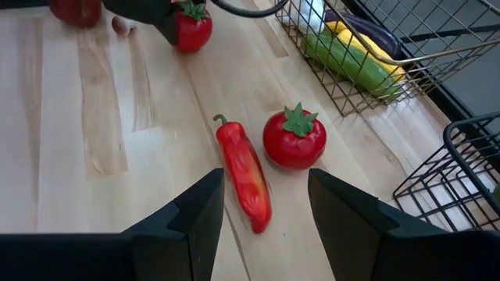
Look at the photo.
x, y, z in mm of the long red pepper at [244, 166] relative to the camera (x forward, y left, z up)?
(263, 4, -29)
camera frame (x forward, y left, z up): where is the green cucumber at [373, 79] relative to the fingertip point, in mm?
(248, -167, 102)
